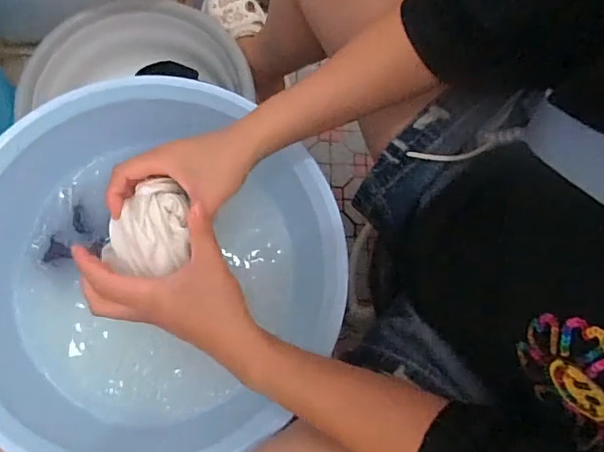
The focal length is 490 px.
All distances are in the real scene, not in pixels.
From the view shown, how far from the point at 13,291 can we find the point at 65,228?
0.312ft

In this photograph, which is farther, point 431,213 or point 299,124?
point 431,213

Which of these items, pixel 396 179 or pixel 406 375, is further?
pixel 396 179

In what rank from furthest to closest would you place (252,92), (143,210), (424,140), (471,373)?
(252,92), (424,140), (471,373), (143,210)

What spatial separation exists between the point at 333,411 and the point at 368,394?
2.8 cm

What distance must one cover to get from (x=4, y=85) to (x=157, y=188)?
1.648ft

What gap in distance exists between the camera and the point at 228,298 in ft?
1.222

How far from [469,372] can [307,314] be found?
154 millimetres

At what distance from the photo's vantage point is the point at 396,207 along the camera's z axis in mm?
550

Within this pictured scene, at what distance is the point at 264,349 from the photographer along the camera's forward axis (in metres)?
0.364

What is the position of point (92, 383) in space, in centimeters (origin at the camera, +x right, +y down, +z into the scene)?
(-23.2, 17.4, 52.7)

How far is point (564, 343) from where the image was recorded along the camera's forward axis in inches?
11.24

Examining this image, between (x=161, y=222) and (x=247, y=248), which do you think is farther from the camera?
(x=247, y=248)

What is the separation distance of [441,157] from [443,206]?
0.170ft

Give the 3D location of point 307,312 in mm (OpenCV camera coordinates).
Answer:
(5, 88, 505)

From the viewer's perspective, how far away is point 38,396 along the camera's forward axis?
508mm

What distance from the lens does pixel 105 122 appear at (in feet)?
1.864

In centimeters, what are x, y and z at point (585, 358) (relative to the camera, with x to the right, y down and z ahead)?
(14.5, 6.8, 27.2)

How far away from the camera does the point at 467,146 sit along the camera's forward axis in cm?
49.0

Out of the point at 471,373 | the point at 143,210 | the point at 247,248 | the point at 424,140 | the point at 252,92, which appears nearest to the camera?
the point at 143,210

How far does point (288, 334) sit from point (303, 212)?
0.129 m

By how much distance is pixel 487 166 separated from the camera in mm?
469

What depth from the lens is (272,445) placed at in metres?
0.395
